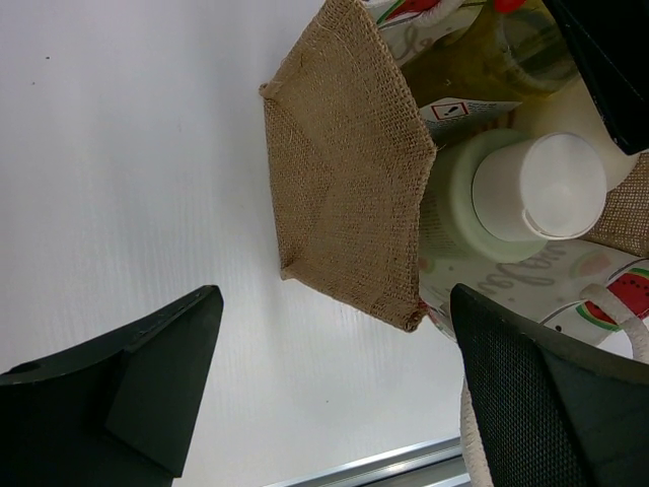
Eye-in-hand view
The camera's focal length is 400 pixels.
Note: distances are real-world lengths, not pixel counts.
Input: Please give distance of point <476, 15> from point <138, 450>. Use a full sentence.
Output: Going straight from point <476, 15> to point <138, 450> covers 19.1cm.
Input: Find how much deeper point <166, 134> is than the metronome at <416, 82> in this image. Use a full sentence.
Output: The camera can't see the metronome from here.
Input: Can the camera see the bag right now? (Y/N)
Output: Y
